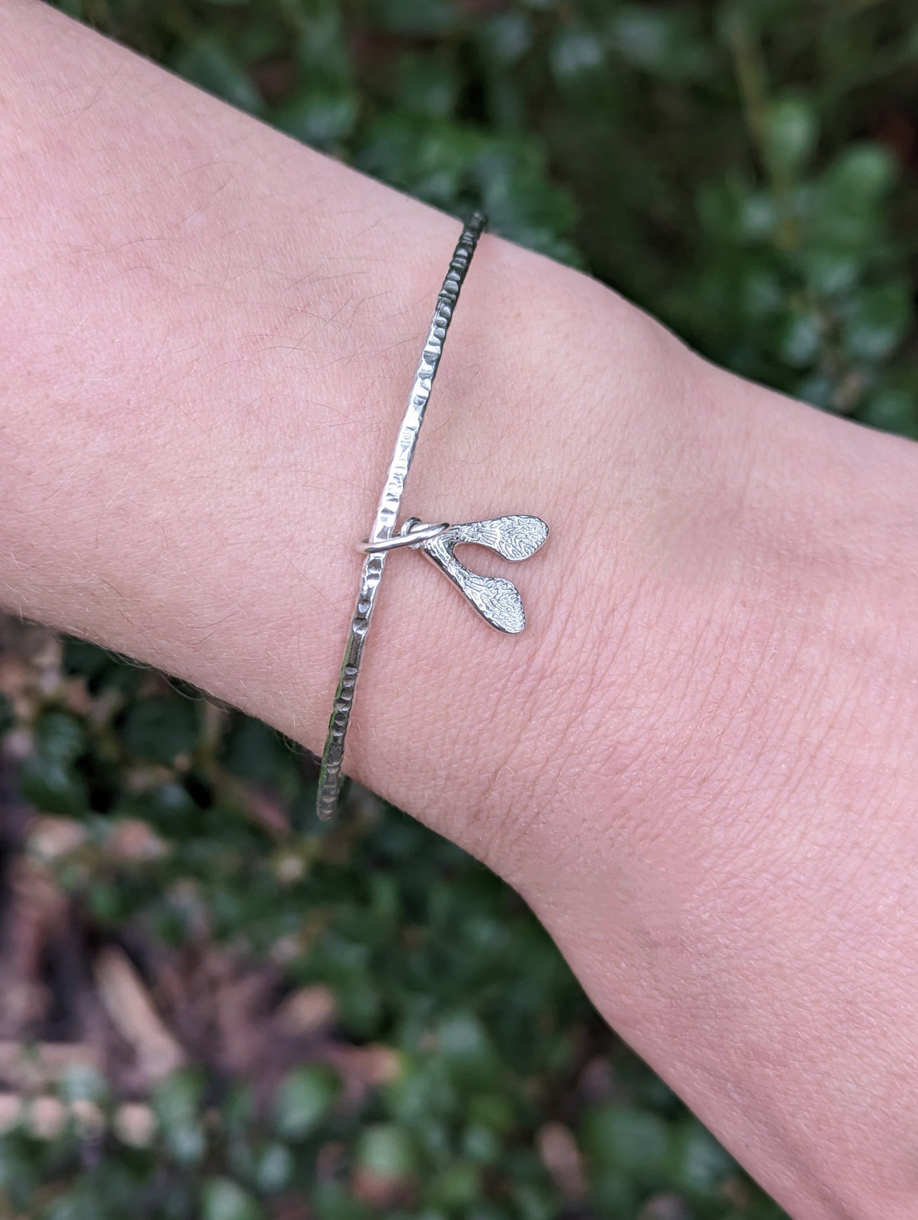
What is the depth value of the bangle's curved wire at (389, 520)? (in mm)
Looks like 141mm.
Give me the depth of the silver bangle at (423, 534). (in mm)
141mm or so.
How long is the silver bangle at (423, 534) from one end to the other? (in mm)
Estimated 63mm.
